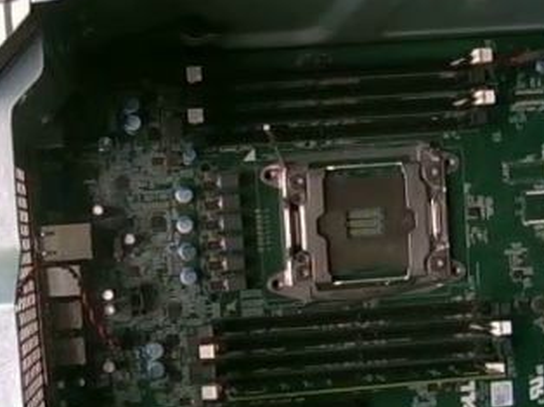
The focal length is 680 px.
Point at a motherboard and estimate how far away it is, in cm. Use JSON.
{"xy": [340, 269], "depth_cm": 34.8}
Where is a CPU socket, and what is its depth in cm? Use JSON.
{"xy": [366, 222], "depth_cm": 34.7}
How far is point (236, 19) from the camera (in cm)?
31.1
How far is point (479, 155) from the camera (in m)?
0.350
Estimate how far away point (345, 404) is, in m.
0.351
